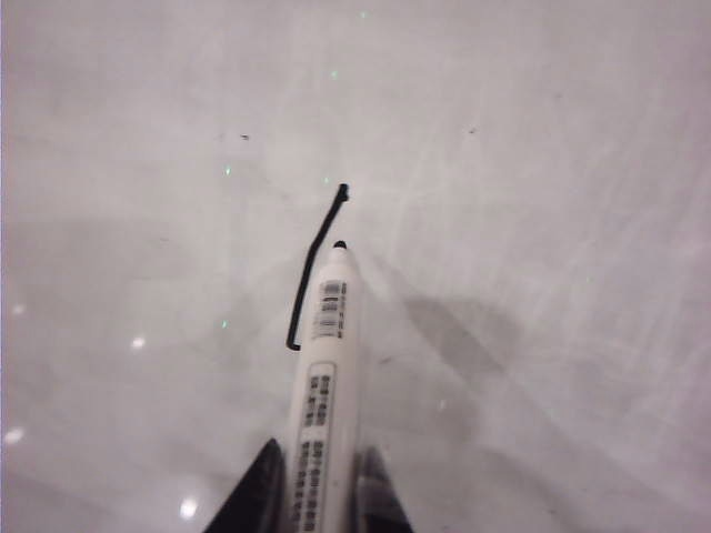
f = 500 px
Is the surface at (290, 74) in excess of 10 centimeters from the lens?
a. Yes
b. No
a

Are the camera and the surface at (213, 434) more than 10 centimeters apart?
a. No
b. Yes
b

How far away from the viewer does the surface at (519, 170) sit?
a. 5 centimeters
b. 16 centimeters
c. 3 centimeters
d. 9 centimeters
b

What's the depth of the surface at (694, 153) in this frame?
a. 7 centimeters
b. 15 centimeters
b

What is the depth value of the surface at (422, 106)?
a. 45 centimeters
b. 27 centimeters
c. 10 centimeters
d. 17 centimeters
d

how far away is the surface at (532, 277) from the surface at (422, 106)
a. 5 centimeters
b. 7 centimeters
b

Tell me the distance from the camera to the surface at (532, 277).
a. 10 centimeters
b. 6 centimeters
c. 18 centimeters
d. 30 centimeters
c

